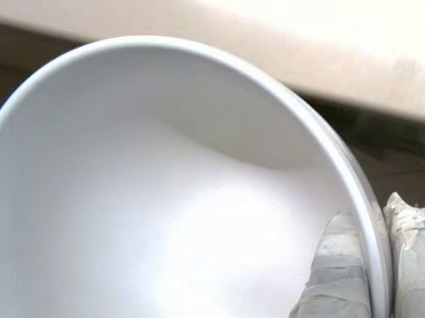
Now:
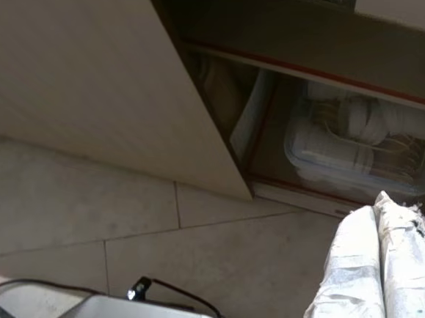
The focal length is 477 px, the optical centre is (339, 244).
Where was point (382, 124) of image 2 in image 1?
out of view
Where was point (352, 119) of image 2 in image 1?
out of view
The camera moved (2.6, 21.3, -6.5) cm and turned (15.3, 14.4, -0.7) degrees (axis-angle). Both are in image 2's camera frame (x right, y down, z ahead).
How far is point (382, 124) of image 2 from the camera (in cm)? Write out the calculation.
Match in image 1: out of view, so can't triangulate
Depth by eye: about 93.6 cm
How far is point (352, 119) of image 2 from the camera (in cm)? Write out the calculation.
Match in image 1: out of view, so can't triangulate
Depth by eye: about 93.0 cm
